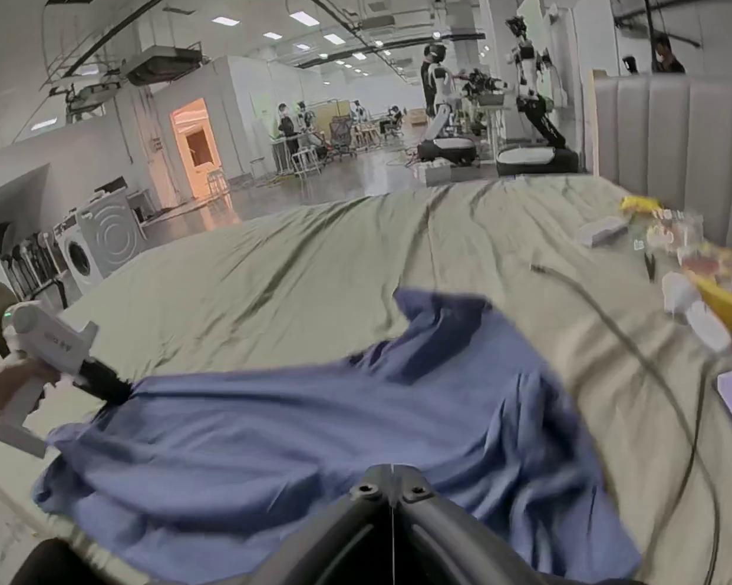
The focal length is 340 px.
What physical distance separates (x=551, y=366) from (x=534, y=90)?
2.714 meters

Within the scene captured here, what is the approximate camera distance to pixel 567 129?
9.891ft

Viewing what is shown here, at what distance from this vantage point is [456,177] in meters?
3.315

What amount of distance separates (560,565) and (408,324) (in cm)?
32.6

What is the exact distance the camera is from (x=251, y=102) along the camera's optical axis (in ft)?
20.643

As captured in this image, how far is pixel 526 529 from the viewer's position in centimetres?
16.5

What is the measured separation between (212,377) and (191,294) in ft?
1.158

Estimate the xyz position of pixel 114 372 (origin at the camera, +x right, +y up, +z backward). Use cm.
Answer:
(-37.9, -10.7, -40.1)

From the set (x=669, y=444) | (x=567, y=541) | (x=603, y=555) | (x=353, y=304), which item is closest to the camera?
(x=603, y=555)

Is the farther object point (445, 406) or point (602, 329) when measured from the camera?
point (602, 329)

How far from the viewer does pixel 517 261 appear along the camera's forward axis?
52.0 cm

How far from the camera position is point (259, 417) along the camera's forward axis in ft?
1.105

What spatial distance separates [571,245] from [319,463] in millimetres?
550

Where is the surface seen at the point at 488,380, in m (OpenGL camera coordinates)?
(0.123, -0.087, -0.312)

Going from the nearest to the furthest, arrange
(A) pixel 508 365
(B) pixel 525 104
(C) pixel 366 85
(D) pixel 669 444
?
1. (D) pixel 669 444
2. (A) pixel 508 365
3. (B) pixel 525 104
4. (C) pixel 366 85

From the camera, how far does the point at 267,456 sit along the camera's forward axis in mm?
290

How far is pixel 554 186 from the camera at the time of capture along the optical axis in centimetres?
86.7

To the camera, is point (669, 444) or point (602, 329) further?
point (602, 329)

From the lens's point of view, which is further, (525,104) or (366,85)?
(366,85)

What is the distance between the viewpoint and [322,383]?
367 millimetres

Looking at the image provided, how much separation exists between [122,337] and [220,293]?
9.82 inches

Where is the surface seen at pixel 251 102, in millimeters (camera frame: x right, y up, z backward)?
(-2498, 4128, -6292)

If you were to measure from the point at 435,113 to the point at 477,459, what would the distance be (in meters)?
4.262
